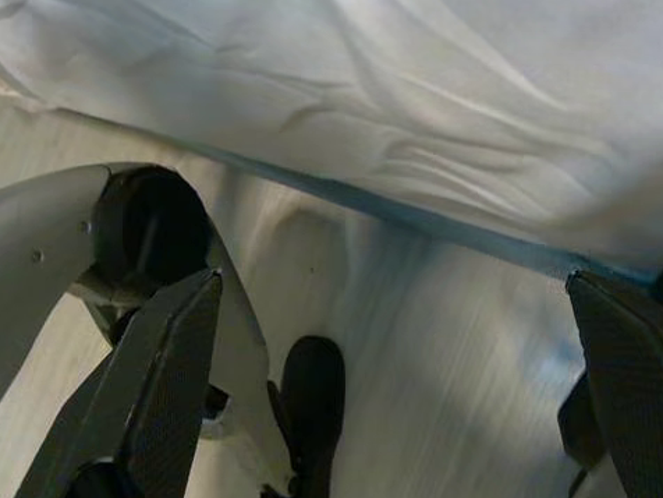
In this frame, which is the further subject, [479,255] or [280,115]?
[479,255]

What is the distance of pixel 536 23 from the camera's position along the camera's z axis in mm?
123

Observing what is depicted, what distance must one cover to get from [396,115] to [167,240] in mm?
200

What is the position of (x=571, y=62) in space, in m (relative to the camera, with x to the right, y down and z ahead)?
(0.056, -0.043, 0.127)

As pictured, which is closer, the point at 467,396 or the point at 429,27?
the point at 429,27

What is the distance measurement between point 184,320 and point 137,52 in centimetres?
18.7

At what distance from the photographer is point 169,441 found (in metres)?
0.081

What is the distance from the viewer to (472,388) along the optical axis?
0.560m

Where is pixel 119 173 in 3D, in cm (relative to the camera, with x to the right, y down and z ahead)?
(-12.5, -4.5, 33.3)

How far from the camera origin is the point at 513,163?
191mm

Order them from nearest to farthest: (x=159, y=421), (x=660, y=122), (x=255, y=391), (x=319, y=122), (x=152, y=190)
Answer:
(x=159, y=421), (x=660, y=122), (x=319, y=122), (x=152, y=190), (x=255, y=391)

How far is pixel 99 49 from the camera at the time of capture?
0.255 meters

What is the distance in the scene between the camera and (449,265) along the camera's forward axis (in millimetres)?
585

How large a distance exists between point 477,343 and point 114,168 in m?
0.382

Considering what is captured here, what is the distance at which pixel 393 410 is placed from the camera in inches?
23.20

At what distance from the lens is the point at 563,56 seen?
127mm

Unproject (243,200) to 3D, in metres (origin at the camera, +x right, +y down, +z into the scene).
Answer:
(-0.110, -0.061, 0.702)

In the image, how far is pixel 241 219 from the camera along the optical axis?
0.696 m

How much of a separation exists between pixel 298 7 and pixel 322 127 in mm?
82

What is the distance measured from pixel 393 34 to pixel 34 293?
0.216m

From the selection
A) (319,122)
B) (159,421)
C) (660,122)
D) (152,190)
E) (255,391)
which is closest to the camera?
(159,421)

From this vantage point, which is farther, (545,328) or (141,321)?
(545,328)

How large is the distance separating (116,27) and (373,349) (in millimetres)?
447
